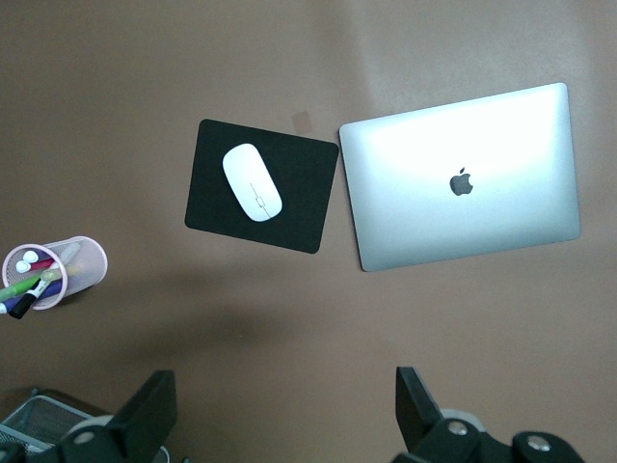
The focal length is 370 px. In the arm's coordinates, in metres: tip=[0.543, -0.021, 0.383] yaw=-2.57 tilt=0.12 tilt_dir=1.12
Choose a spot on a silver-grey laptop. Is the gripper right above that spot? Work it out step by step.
Silver-grey laptop: pixel (472, 177)
Going straight down, the gripper lands at: (332, 238)
Gap right in the picture: about 0.193 m
Gap up in the picture: about 0.084 m
Picture right, in the arm's axes = (cos(yaw), sin(yaw)) = (cos(-2.57), sin(-2.57)) = (-0.841, -0.541)
Picture up, in the arm's axes = (-sin(yaw), cos(yaw)) = (0.541, -0.841)
Move = gap right * picture right + gap up * picture up = 0.193 * (-0.841, -0.541) + 0.084 * (0.541, -0.841) = (-0.117, -0.175) m
Target = tip + move = (0.543, -0.021) + (-0.117, -0.175) = (0.426, -0.196) m
Length of the move = sqrt((-0.117)^2 + (-0.175)^2) = 0.211 m
Lined up (within 0.02 m)? 0.211 >= 0.02, so no
